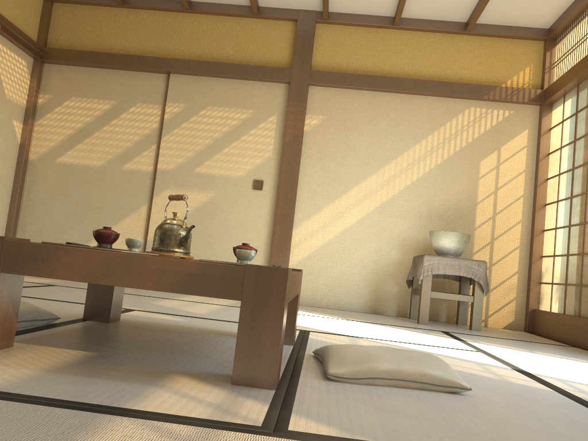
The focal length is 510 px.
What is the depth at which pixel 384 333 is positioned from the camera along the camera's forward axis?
10.8 feet

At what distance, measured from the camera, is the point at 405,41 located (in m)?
5.21

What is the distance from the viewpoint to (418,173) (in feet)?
16.6

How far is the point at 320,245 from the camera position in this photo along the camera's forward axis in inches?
199

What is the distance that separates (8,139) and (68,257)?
168 inches

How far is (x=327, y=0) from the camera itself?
190 inches

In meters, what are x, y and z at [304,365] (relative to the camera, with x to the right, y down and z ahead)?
(0.04, 0.54, 1.89)

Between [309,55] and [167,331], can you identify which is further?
[309,55]

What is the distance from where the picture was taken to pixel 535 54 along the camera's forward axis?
16.8 ft

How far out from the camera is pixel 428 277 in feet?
14.2

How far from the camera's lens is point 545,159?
16.2 feet

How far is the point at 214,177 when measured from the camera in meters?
5.20

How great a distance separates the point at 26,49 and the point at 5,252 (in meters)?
4.39

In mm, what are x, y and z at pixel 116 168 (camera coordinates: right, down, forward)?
(-1841, -540, 5292)

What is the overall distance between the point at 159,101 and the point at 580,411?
475cm

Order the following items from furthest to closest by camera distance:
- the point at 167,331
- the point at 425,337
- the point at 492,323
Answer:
the point at 492,323, the point at 425,337, the point at 167,331

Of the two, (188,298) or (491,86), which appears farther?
(491,86)

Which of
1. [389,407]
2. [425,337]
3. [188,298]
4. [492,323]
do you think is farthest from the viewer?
[492,323]

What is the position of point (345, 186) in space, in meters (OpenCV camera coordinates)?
(0.52, -0.34, 5.10)

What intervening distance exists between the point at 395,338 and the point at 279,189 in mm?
2365

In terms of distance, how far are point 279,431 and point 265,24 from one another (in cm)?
491

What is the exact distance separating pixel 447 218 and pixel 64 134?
4.03m

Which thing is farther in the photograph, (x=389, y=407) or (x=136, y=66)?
(x=136, y=66)
